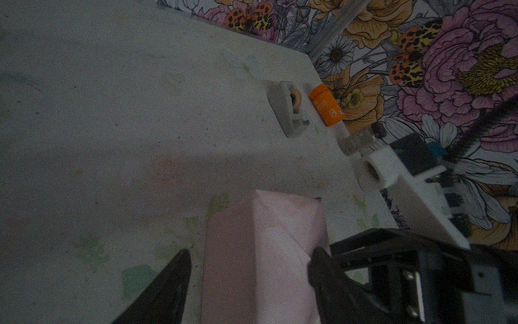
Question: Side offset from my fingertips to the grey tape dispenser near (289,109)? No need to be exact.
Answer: 9 centimeters to the right

